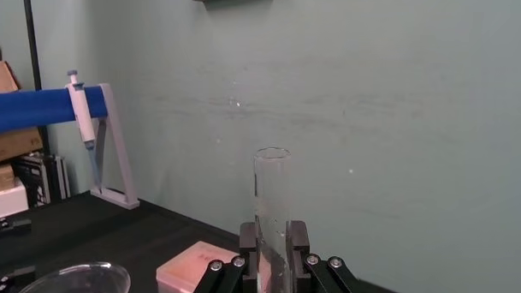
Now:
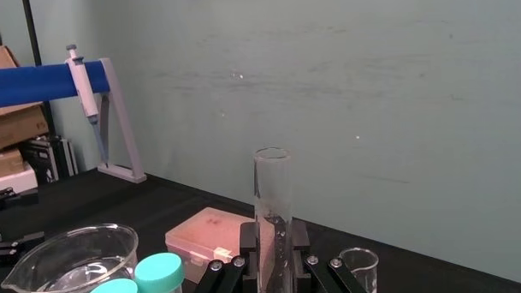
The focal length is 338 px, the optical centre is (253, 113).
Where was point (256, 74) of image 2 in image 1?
[253, 103]
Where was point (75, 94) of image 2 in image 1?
[73, 119]
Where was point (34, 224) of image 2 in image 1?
[23, 251]
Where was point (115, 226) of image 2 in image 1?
[109, 265]
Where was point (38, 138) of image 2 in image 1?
[31, 154]
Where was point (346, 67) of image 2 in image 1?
[341, 101]
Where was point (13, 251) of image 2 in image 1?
[2, 287]
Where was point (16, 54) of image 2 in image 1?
[16, 70]
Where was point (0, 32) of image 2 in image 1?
[0, 46]
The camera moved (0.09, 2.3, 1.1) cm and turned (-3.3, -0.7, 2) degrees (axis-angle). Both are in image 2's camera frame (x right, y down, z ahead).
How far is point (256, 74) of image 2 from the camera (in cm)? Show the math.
Same point in image 1: (253, 103)
Lens distortion: small
Without the rotation = (253, 103) rotated by (3.3, 0.7, -2) degrees = (256, 83)
Shift in y = 83 - 74 = 9 px, too small to triangulate
Estimated depth: about 88.5 cm
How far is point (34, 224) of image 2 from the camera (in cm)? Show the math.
Same point in image 1: (23, 251)
Lens distortion: small
Without the rotation = (23, 251) rotated by (3.3, 0.7, -2) degrees = (38, 235)
Shift in y = 235 - 224 = 11 px
Pixels from centre = 235 - 113 = 122 px
Depth = (focal length * move down - pixels from centre * move ahead) / shift = (338 * 2.3 - 122 * 1.1) / 11 = (777.4 - 134.2) / 11 = 643.2 / 11 = 58.5 cm
